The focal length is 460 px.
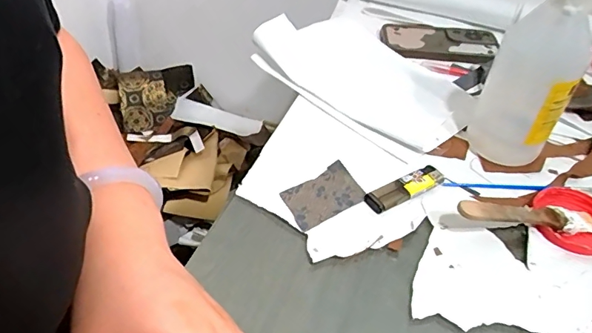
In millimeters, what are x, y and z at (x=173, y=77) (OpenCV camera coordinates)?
(-273, -199, 1032)

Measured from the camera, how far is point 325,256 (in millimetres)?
358

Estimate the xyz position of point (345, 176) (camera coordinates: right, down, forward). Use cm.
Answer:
(4.6, 0.9, 42.0)

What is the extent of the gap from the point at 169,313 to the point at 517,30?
1.324 ft

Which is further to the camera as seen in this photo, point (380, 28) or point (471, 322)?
point (380, 28)

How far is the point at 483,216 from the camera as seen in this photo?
1.190 ft

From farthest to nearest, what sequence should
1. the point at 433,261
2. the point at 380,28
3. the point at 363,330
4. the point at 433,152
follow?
the point at 380,28, the point at 433,152, the point at 433,261, the point at 363,330

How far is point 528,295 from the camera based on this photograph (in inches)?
13.58

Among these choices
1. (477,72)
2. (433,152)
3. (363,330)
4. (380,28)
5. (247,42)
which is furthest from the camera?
(247,42)

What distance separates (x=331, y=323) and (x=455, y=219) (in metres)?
0.14

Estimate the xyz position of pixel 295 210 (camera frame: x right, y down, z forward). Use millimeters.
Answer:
(-1, 37, 390)

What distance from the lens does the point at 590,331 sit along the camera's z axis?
32.3cm

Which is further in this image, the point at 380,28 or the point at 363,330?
the point at 380,28

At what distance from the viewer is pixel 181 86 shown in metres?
1.04

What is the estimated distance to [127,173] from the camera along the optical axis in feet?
1.07

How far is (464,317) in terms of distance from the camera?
324 mm

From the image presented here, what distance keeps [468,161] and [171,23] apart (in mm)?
805

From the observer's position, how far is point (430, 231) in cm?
38.5

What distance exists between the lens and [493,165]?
0.45 meters

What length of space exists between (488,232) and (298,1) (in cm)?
65.0

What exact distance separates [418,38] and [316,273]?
1.354ft

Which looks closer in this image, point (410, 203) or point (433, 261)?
point (433, 261)

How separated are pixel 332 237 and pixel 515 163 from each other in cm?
21.4
